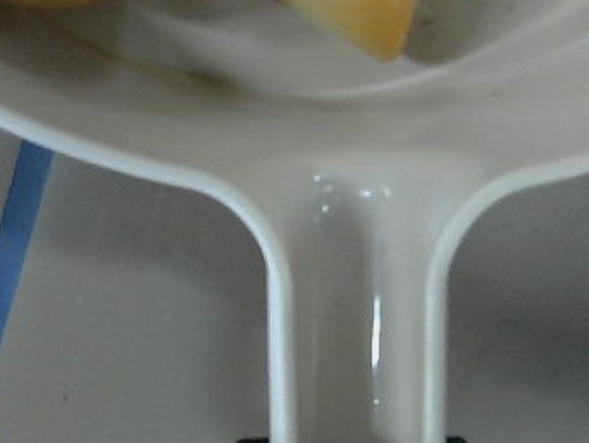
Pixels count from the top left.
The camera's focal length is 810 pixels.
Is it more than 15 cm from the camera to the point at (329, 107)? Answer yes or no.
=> Yes
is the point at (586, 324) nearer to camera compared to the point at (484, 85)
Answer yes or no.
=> No
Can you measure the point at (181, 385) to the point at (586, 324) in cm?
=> 12.8
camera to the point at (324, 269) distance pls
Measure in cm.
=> 14.6
